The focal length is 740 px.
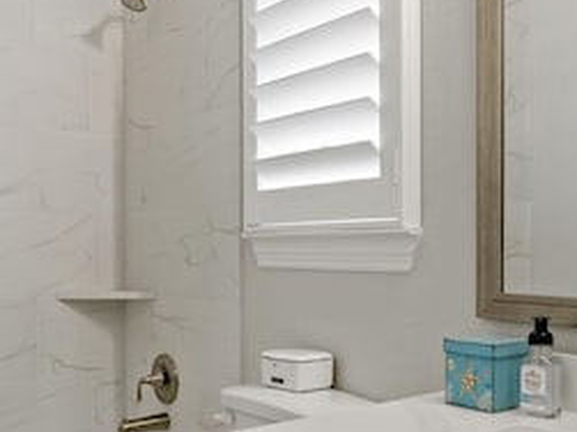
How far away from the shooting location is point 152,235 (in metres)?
2.40

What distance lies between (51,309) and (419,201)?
1.43 metres

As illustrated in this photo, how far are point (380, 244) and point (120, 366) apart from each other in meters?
1.34

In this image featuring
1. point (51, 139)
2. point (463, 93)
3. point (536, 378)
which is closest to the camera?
point (536, 378)

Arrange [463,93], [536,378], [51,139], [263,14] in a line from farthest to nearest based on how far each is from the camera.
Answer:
[51,139], [263,14], [463,93], [536,378]

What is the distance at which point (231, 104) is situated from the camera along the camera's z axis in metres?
2.05

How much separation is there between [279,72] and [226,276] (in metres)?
0.60

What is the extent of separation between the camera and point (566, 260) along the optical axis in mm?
1208

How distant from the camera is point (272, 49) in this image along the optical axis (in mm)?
1829

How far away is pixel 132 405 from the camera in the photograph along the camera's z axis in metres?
2.52

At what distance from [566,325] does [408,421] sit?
0.32 meters

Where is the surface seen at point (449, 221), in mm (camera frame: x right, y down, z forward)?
(315, 12, 1427)

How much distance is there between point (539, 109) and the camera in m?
1.26

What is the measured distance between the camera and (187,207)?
2232mm

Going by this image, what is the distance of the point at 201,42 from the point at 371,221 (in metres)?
0.93

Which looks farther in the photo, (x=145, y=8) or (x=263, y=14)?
(x=145, y=8)

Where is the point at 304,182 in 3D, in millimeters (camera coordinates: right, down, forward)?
(40, -77, 1739)

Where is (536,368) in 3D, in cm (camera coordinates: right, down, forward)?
(39, 24, 114)

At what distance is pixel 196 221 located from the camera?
7.18ft

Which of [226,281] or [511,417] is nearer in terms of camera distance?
[511,417]

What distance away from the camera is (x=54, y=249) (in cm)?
243

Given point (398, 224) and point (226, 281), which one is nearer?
point (398, 224)

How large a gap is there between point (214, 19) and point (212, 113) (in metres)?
0.27
